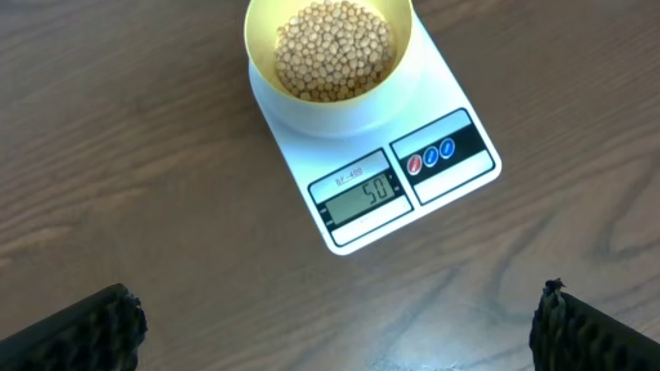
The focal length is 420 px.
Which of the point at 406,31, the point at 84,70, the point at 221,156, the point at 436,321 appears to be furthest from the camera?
the point at 84,70

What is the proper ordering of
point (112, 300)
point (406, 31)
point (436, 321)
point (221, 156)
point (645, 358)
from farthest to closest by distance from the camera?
point (221, 156) → point (436, 321) → point (406, 31) → point (112, 300) → point (645, 358)

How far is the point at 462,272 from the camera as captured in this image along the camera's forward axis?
32.7 cm

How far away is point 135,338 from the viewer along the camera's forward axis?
0.339 ft

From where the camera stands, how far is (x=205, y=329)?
0.342 metres

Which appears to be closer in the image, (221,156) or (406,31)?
(406,31)

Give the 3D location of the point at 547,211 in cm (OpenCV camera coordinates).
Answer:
(17.2, 2.1, 32.7)

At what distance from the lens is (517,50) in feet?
1.153

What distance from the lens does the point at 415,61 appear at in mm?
323

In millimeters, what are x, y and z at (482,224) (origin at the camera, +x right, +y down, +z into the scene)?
(122, 31, 331)

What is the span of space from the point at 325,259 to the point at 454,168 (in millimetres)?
125

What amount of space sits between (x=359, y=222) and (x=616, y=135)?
8.73 inches

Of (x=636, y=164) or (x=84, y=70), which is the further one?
(x=84, y=70)

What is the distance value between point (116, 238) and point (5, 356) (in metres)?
0.327

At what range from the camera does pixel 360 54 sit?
312 millimetres

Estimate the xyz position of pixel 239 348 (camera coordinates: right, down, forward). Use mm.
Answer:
(-72, 129, 337)

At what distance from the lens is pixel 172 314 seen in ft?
1.140

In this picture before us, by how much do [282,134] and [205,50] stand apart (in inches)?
4.90

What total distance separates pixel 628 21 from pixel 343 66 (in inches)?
10.05

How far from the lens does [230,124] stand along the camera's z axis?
369 millimetres

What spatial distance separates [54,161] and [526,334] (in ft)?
1.393

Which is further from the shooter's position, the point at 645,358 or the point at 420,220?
the point at 420,220

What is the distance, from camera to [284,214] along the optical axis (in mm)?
351
